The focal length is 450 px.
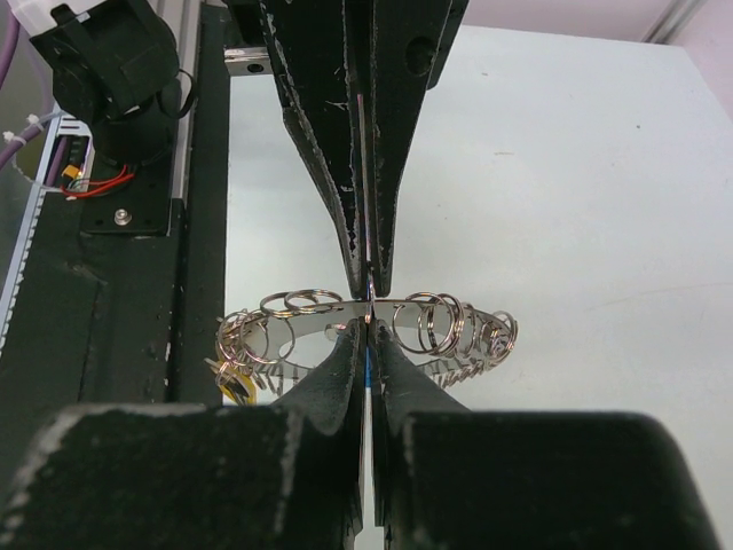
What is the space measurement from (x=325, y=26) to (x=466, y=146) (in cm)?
44.2

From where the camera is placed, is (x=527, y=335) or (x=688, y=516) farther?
(x=527, y=335)

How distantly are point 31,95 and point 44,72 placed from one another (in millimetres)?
37

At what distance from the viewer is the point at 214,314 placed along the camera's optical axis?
1.255 ft

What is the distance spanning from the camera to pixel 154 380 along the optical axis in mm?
343

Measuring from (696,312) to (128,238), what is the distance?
0.57 m

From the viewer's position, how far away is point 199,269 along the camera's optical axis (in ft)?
1.31

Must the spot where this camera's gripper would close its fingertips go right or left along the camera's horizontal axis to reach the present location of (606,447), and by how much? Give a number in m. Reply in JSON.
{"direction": "right", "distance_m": 0.018}

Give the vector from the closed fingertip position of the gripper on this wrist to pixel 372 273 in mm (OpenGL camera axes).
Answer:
(2, 18, -2)

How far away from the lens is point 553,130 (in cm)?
56.2

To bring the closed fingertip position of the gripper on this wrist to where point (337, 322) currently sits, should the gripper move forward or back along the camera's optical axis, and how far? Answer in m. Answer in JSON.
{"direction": "forward", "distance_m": 0.021}

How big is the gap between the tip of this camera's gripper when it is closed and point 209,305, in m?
0.27

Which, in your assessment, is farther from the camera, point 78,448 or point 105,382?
point 105,382

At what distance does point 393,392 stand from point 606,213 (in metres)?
0.51

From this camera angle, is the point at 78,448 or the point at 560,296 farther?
the point at 560,296

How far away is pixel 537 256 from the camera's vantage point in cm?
46.5

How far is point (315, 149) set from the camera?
5.07 inches

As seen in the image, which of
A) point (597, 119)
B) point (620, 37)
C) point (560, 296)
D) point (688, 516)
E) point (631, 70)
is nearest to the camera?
point (688, 516)

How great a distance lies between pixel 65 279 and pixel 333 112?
349 mm

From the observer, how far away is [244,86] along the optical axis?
1.671ft

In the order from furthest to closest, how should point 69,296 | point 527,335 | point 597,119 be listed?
point 597,119
point 527,335
point 69,296

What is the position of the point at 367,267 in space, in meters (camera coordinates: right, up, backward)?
(-0.002, 0.003, -0.150)

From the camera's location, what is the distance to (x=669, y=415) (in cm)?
40.5

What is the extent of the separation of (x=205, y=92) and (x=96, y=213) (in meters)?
0.19

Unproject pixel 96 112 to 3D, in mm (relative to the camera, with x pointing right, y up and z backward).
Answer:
(-213, 127, -343)

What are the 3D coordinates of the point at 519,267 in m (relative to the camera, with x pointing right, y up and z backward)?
(0.150, 0.010, -0.455)

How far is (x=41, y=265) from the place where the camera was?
369mm
